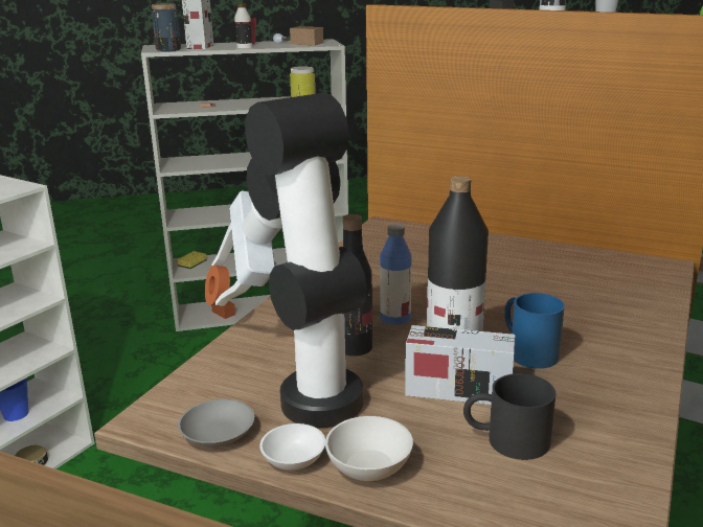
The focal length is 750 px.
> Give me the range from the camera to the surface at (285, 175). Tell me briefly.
About 37.9 in from the camera.
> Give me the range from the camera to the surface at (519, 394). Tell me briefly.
About 40.7 in from the camera.
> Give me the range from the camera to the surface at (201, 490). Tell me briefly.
About 81.0 in from the camera.
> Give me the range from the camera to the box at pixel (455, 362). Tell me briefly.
About 42.7 in from the camera.
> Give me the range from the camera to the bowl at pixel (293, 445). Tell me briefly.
About 39.9 in from the camera.
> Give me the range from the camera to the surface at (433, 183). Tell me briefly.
About 69.3 in from the camera.
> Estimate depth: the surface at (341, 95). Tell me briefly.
It's about 106.4 in away.
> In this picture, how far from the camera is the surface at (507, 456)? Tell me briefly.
38.8 in or so.
